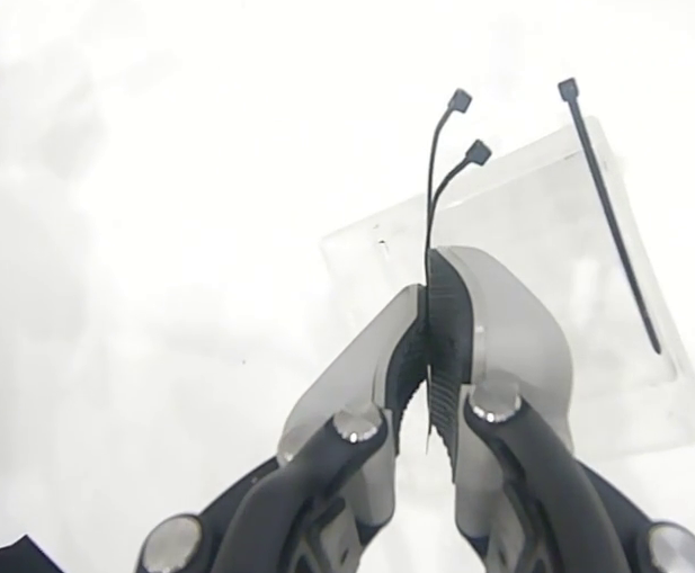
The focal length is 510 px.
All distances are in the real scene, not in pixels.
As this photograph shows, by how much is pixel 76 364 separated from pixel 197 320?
0.09m

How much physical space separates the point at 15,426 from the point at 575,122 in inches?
13.30

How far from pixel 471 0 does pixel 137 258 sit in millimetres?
191

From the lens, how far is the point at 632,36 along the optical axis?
148 millimetres

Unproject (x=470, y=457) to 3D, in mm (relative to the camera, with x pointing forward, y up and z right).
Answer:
(84, -29, 22)

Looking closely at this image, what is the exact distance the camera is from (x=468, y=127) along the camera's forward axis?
17.8 centimetres

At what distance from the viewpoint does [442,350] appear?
0.348ft

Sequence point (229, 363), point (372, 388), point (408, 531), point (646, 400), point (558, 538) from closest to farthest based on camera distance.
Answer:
point (558, 538) → point (372, 388) → point (646, 400) → point (408, 531) → point (229, 363)

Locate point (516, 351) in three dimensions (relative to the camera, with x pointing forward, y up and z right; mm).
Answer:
(90, -12, 32)

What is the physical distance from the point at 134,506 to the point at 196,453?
57mm

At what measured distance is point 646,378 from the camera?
16.2 centimetres

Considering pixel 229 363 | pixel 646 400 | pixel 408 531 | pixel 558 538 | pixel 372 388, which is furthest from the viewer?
pixel 229 363

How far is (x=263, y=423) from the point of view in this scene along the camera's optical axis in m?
0.24

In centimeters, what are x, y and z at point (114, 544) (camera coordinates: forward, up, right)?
(30.2, -14.2, -12.4)

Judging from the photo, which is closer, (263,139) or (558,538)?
(558,538)

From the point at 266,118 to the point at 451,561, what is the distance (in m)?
0.20

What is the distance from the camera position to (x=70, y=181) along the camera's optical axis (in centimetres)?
27.5

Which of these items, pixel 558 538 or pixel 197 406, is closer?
pixel 558 538

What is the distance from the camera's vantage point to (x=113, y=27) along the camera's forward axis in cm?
24.8

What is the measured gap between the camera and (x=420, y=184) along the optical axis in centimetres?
19.0

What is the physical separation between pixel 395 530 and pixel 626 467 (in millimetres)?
102

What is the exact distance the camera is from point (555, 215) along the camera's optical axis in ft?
0.55

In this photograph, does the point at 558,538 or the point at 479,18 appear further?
the point at 479,18
